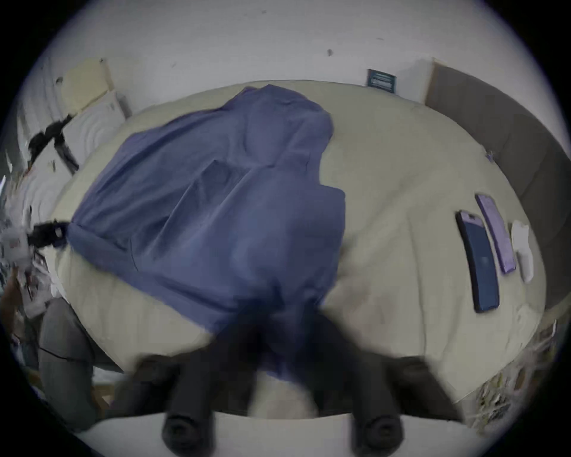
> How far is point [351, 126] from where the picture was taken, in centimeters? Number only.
25.5
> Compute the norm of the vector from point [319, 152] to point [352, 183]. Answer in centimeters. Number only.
6.7
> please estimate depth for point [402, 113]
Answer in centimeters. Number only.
32.4
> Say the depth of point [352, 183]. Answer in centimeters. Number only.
18.1
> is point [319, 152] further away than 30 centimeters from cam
No
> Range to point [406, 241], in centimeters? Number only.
14.3
